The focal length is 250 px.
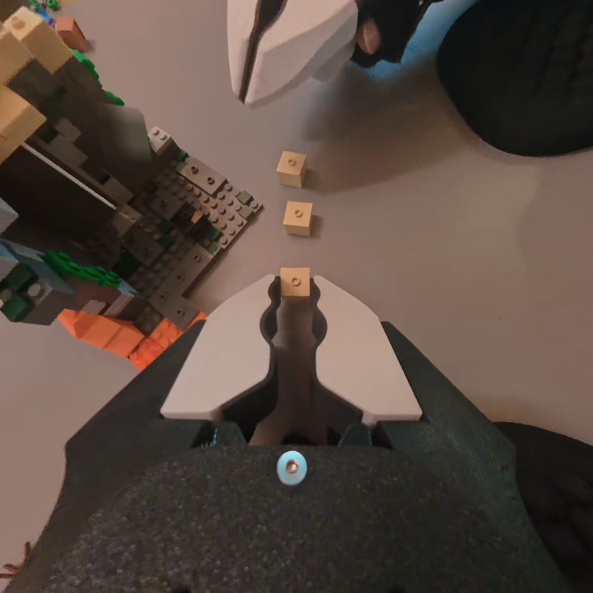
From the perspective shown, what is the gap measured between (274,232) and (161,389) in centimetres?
12.3

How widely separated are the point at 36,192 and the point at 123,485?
0.165 meters

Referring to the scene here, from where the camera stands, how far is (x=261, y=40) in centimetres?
10.5

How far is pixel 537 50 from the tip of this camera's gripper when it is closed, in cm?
20.8

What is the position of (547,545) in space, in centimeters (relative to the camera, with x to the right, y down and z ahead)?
(10.0, 10.0, 10.0)

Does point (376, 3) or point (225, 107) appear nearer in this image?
point (376, 3)

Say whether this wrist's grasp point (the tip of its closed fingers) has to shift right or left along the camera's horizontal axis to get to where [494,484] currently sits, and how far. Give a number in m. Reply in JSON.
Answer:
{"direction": "right", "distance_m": 0.042}

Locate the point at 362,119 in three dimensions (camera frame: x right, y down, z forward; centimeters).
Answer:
(4.8, -12.9, 18.0)

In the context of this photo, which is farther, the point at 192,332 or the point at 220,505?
the point at 192,332

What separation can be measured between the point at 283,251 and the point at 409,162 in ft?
0.342

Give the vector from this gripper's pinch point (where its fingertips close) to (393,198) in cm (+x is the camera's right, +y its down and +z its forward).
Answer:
(6.5, -5.5, 2.0)

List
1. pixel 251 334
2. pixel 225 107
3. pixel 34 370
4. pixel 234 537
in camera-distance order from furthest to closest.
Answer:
pixel 225 107 → pixel 34 370 → pixel 251 334 → pixel 234 537

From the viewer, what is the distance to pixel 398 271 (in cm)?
15.2

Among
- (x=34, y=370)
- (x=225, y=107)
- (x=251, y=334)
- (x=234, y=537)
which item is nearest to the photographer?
(x=234, y=537)

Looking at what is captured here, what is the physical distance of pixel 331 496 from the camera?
0.148ft

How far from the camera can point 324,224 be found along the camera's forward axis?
0.165 metres

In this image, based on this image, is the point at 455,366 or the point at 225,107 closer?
the point at 455,366

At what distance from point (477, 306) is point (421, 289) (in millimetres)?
31

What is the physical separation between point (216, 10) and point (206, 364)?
31.8 centimetres

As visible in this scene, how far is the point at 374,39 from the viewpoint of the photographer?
4.57 inches

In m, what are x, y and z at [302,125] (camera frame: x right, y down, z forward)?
(0.004, -0.127, 0.185)

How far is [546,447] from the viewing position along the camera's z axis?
0.367ft

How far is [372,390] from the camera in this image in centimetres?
6.9

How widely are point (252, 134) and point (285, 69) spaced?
0.280ft

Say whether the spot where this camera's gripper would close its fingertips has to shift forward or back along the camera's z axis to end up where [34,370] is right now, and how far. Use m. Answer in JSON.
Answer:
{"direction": "forward", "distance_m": 0.018}

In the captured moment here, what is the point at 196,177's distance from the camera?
0.176 meters

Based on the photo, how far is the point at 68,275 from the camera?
11.1 cm
